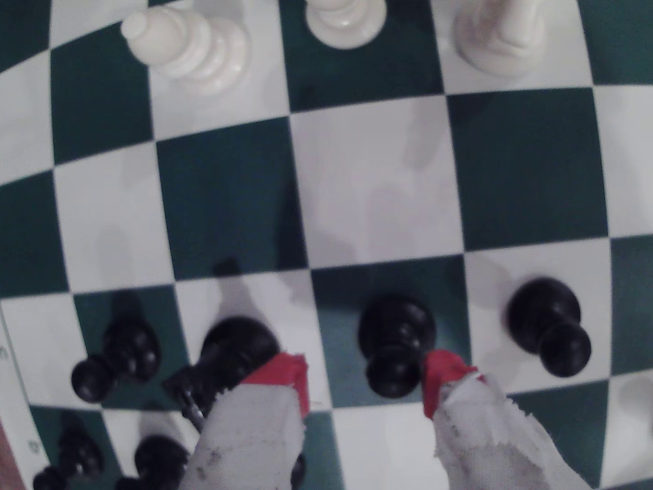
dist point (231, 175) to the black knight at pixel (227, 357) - 43 millimetres
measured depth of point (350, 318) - 131 millimetres
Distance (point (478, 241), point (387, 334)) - 30 millimetres
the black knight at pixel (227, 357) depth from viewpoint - 119 millimetres
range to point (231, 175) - 131 millimetres
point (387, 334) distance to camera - 118 millimetres
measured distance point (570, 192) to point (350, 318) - 59 millimetres
